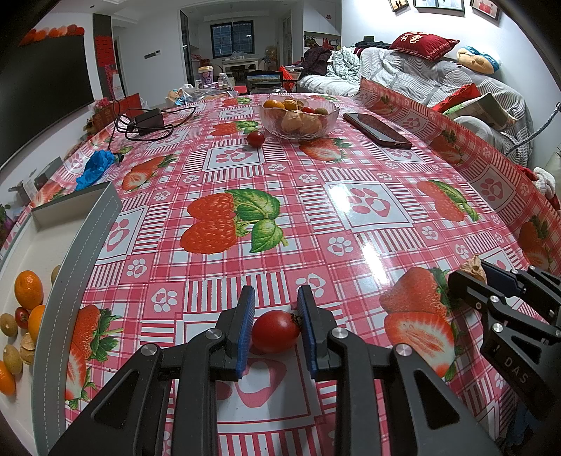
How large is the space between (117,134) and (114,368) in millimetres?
611

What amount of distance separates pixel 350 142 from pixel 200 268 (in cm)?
27.0

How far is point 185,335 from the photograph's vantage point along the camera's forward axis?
110 mm

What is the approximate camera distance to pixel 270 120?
0.269m

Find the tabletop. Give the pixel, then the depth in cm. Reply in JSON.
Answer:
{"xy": [316, 218], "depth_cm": 17.4}

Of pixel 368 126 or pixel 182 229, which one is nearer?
pixel 182 229

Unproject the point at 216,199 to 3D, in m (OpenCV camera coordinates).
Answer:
(-0.055, -0.038, 0.195)

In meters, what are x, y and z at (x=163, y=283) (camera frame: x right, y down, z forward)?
(-0.077, 0.031, 0.133)

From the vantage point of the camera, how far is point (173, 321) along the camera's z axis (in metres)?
0.116

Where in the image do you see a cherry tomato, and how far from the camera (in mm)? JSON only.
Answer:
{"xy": [276, 332], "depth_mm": 95}

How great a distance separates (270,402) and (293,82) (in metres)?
2.545

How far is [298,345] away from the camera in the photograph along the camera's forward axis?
4.20 inches

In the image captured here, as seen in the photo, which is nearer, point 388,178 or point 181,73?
point 388,178

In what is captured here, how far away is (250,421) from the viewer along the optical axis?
0.078 meters

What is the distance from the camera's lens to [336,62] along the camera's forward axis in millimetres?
1840

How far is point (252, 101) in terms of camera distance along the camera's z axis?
0.487 metres

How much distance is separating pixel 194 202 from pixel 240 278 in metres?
0.100

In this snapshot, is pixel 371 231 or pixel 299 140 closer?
pixel 371 231

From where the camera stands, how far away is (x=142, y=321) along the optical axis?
0.114 metres
